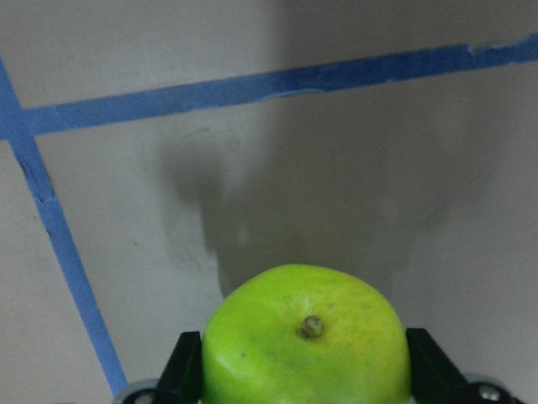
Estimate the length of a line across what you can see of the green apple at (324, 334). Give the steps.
Actual size ≈ 7.2 cm
Edges: (204, 334), (404, 334)
Apparent size = 404 - 204 = 200 px
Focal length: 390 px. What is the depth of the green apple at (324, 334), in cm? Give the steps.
Distance = focal length * actual size / apparent size = 390 * 7.2 / 200 = 14.0 cm
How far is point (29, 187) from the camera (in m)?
0.16
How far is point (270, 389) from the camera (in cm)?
12.0
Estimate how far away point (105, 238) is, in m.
0.17
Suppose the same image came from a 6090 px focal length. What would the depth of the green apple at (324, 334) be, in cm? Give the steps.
Distance = focal length * actual size / apparent size = 6090 * 7.2 / 200 = 219.2 cm
